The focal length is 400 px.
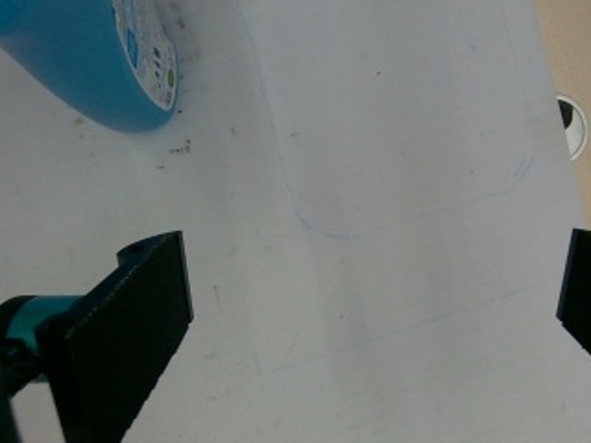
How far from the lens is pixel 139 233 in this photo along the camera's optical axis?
26.5cm

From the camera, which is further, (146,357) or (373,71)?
(373,71)

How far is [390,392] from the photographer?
0.888 feet

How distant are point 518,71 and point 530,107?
0.03 metres

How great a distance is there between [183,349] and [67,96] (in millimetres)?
162

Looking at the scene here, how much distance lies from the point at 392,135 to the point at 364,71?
0.155 feet

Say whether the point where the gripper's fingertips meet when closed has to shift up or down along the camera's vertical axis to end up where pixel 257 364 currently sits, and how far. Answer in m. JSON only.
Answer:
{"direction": "down", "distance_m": 0.088}

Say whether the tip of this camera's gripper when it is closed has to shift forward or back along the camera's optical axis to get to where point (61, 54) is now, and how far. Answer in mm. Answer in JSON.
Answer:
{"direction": "forward", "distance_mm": 41}

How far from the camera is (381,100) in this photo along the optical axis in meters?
0.27

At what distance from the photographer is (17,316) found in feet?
0.24

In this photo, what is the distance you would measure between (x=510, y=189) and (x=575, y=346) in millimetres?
125

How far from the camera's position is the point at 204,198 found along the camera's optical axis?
266mm

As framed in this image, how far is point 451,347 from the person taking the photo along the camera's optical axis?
271 mm

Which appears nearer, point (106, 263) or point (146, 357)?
point (146, 357)

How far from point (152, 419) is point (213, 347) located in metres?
0.06

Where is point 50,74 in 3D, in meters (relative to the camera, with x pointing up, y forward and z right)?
(0.057, 0.163, -0.095)

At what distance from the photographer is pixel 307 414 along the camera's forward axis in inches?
10.60

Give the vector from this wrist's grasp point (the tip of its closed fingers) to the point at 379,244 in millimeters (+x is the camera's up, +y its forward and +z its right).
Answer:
(-9, 158, 39)

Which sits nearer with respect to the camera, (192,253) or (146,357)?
(146,357)

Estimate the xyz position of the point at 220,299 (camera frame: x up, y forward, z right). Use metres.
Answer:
(-0.051, 0.267, -0.048)

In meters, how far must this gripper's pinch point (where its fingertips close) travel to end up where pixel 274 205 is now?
0.16

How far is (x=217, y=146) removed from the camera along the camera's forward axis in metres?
0.27

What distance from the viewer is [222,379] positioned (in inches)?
10.53

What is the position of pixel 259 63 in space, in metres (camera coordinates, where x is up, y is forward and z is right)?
(0.104, 0.266, -0.023)

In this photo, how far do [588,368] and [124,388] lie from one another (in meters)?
0.33
